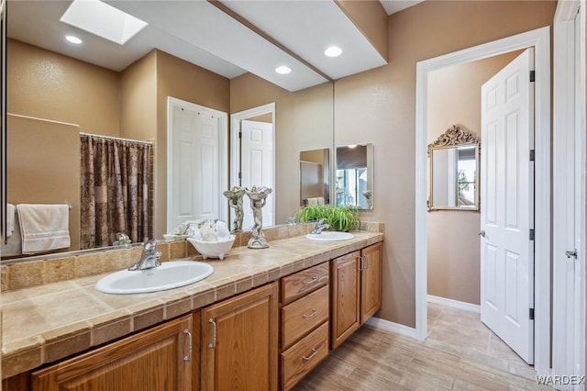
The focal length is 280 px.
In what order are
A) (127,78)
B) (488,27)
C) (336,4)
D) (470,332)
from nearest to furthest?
(127,78)
(336,4)
(488,27)
(470,332)

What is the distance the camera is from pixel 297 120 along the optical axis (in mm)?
2623

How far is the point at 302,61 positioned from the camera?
8.04 ft

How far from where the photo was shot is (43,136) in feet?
3.72

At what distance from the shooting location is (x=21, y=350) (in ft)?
2.21

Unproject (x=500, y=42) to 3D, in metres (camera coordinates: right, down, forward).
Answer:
(1.52, -1.12, 2.04)

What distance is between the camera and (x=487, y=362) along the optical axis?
2041 mm

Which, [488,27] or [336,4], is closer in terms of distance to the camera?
[336,4]

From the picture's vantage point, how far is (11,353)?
0.65 m

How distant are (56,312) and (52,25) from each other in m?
1.15

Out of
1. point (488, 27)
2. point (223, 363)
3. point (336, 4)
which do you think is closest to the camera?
point (223, 363)

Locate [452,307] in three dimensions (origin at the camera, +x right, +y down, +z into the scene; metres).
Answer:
(1.73, 1.21, 3.02)

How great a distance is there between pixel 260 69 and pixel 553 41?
6.55ft

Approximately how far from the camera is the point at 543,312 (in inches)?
73.2

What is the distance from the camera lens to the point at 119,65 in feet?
4.50

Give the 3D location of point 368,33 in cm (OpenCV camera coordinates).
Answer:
(59, -127, 217)

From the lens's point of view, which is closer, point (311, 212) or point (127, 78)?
point (127, 78)

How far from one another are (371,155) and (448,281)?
1.71 metres

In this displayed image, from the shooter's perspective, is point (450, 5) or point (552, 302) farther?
point (450, 5)

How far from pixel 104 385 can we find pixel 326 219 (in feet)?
6.89

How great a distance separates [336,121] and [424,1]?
123 cm

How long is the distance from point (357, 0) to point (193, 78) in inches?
51.6

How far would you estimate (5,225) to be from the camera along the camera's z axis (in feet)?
3.42
